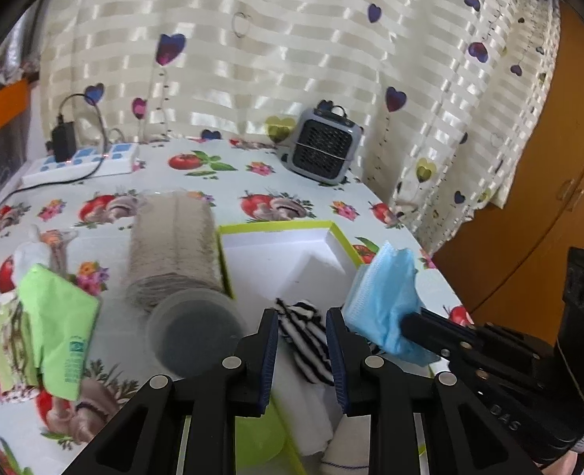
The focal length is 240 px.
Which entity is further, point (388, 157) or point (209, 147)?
point (388, 157)

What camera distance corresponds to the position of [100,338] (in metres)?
0.153

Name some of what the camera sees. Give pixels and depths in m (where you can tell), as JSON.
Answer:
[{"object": "white rolled sock", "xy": [344, 454], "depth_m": 0.111}, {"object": "power strip", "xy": [83, 162]}, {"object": "black-and-white striped sock", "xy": [304, 340], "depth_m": 0.164}, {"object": "green packet", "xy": [59, 312]}, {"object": "clear jar", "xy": [195, 333]}, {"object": "mask", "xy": [379, 296], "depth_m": 0.160}]

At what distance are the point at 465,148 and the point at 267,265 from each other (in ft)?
2.669

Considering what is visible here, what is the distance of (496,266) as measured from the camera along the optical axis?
69.7 centimetres

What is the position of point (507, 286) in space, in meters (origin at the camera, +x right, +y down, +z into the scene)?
(0.833, 0.174, 0.650)

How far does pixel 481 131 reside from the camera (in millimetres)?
573

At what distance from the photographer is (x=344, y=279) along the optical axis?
288 mm

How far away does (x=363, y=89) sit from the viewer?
0.490m

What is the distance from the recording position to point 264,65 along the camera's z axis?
39.6 centimetres

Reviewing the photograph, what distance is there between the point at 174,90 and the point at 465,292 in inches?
46.11

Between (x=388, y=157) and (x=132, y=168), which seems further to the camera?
(x=388, y=157)

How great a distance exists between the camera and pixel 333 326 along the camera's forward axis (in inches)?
3.93

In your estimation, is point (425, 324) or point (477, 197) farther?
point (477, 197)

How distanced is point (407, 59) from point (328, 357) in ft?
2.013

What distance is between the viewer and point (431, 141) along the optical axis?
547 millimetres

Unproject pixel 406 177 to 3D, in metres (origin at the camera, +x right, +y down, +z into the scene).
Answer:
(0.299, -0.161, 0.577)

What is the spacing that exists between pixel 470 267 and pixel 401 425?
1034mm
